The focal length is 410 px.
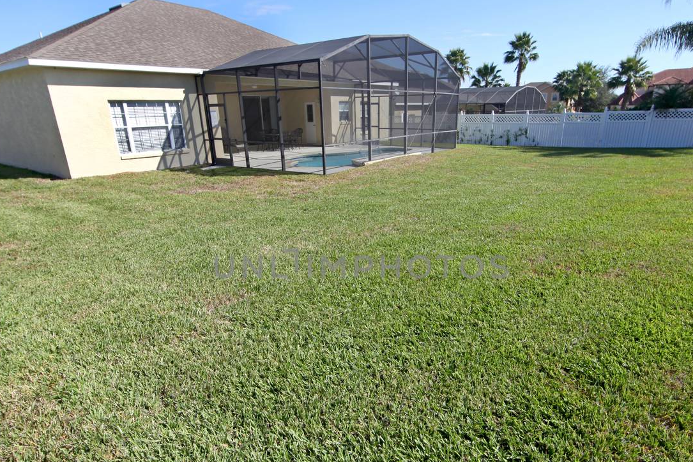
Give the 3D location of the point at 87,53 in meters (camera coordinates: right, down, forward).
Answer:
(-6.98, -4.74, 11.69)

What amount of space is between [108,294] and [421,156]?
13381 mm

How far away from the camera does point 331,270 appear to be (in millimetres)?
4804

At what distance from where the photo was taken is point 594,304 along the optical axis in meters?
3.73

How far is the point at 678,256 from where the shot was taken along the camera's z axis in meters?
4.91

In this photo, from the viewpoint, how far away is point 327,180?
36.1 ft

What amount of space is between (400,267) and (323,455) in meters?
2.87

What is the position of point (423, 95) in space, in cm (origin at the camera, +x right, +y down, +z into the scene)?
(309, -532, 1654)

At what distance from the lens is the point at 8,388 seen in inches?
113

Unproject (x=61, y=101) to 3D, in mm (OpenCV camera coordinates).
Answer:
(-7371, -3303, 11122)

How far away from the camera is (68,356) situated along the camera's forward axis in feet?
10.6

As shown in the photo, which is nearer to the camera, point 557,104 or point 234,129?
point 234,129

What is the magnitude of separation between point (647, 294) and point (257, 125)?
18.4 m

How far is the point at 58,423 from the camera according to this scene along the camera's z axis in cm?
253

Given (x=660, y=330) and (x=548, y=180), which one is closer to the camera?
(x=660, y=330)

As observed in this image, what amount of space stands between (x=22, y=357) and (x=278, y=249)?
9.84 feet

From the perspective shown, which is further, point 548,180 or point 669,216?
point 548,180

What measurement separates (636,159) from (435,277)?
12.9 m

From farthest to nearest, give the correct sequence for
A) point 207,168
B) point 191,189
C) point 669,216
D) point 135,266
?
point 207,168 > point 191,189 > point 669,216 > point 135,266

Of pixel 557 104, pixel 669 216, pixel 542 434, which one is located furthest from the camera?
pixel 557 104

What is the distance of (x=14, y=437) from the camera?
2.42 metres

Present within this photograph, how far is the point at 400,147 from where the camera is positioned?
17.7 metres

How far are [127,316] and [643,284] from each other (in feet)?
17.1
